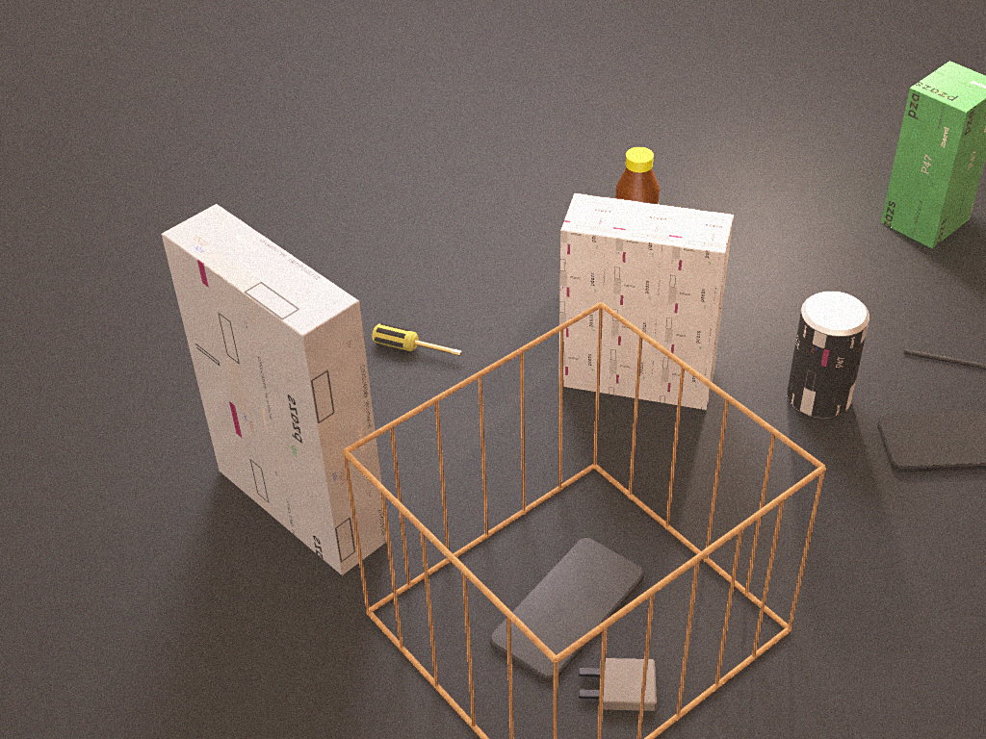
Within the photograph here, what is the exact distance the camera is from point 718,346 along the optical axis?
1474 millimetres

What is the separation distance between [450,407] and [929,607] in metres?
0.512

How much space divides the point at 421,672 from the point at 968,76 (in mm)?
902

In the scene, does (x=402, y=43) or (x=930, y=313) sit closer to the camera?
(x=930, y=313)

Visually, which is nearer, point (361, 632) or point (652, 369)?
point (361, 632)

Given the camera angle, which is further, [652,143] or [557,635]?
[652,143]

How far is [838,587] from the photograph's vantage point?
1.235 m

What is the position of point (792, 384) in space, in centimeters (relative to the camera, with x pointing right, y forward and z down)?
(30.8, 138.6, 1.5)

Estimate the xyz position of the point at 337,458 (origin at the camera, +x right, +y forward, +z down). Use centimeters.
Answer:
(-13.4, 116.3, 7.7)

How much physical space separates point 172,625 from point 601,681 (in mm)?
433

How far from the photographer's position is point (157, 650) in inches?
47.37

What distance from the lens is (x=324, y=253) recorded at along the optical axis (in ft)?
5.280

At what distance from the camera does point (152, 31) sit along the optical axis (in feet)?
6.572

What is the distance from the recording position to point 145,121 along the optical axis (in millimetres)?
1826

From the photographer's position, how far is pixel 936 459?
1.335 m

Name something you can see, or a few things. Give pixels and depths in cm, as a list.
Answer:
- box [647,288]: 131.3 cm

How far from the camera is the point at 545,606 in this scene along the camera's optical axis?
121.8 cm

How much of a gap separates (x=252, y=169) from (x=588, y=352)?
1.926 ft
